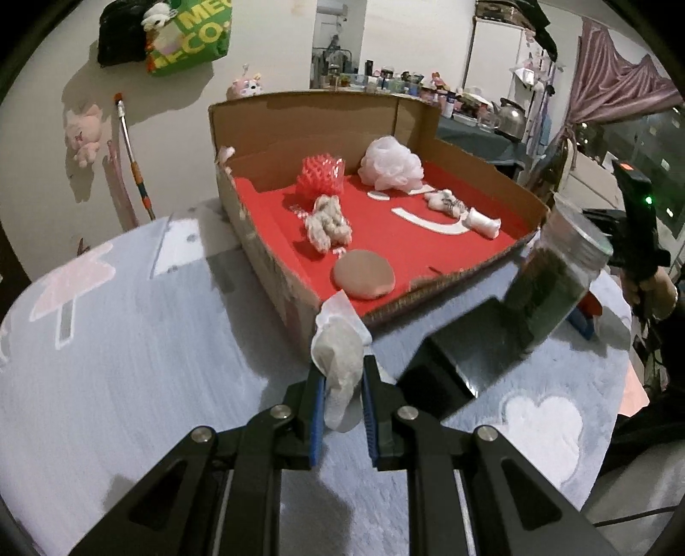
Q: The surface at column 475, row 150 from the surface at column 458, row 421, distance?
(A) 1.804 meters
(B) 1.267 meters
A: B
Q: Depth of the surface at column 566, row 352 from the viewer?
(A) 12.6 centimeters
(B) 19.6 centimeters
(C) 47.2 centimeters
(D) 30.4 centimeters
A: B
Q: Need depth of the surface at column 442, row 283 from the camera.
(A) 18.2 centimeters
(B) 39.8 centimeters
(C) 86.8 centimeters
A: A
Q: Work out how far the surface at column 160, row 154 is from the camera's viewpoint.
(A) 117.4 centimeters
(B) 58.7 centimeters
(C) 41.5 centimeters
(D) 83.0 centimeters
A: D
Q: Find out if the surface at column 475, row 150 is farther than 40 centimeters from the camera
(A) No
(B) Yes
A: B
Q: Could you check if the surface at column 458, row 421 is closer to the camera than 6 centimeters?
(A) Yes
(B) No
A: B
